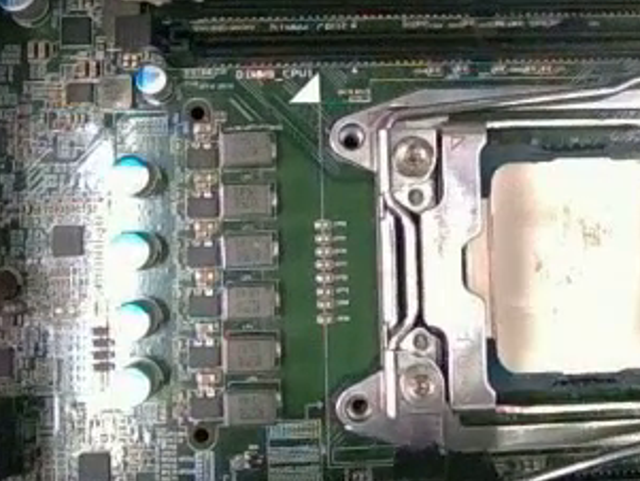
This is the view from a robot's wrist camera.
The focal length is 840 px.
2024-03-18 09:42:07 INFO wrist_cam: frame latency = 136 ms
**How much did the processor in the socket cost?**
The photo can't tell us its price.

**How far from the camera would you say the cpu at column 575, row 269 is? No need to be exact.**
0.17 meters

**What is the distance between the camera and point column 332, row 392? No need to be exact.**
0.18 meters

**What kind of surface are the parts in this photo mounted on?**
They are mounted on a green printed circuit board.

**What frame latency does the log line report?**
136 ms

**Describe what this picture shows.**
It is a top-down view of a computer motherboard, with a processor held in a metal socket frame on the right and rows of grey blocks and round capacitors to the left.

